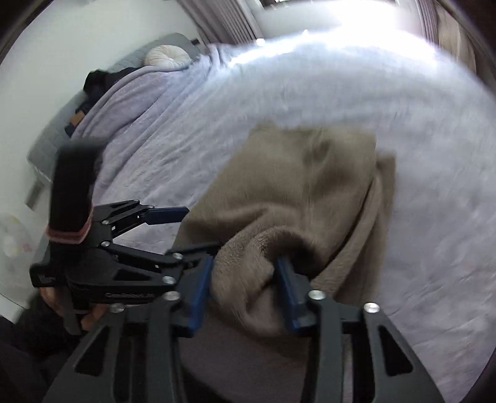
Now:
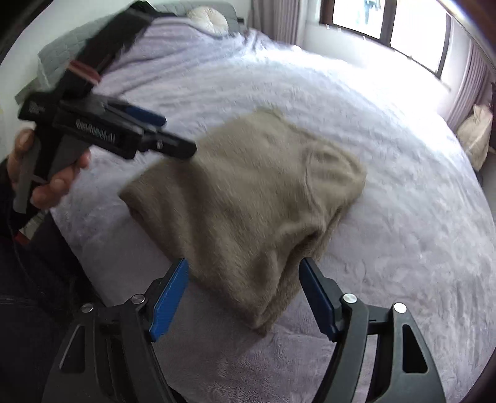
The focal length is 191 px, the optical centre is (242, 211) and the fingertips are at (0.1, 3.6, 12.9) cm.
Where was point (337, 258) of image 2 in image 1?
[398, 265]
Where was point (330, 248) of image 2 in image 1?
[389, 256]
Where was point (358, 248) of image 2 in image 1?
[416, 242]
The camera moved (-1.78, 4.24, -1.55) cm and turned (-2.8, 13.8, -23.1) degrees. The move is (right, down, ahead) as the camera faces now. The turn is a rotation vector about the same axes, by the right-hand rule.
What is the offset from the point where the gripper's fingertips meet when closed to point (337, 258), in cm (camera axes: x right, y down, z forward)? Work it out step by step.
In image 1: (398, 265)
Lens distortion: too large to triangulate
Depth ≈ 17.7 cm
Right of the camera ≈ 9.8 cm
Down from the camera ≈ 4.9 cm
Offset = (right, down, depth) - fingertips = (9.8, 4.9, 17.7) - (0.1, 3.6, 12.9) = (9.7, 1.3, 4.8) cm
Between the fingers? no
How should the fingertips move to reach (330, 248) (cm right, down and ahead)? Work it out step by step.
In image 1: (389, 256)
Lens distortion: too large to triangulate
Depth ≈ 18.5 cm
Right of the camera ≈ 9.4 cm
Down from the camera ≈ 3.9 cm
Offset = (right, down, depth) - fingertips = (9.4, 3.9, 18.5) - (0.1, 3.6, 12.9) = (9.3, 0.3, 5.6) cm
Between the fingers? no
